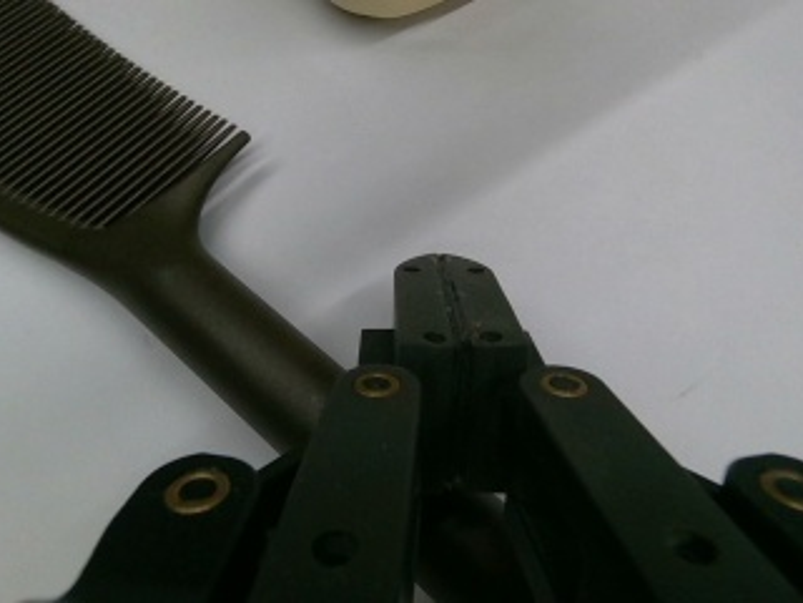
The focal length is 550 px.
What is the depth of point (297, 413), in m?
0.086
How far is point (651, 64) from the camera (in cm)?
13.9
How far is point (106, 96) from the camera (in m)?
0.134
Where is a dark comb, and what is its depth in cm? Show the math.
Position in the image: (56, 139)
Edge pixels: (68, 262), (192, 101)
Size in the image = √((192 − 68)² + (262 − 101)²) = 203 px
Actual size ≈ 4.9 cm
Depth = focal length × actual size ÷ size in the image = 550 × 4.9 ÷ 203 = 13.3 cm
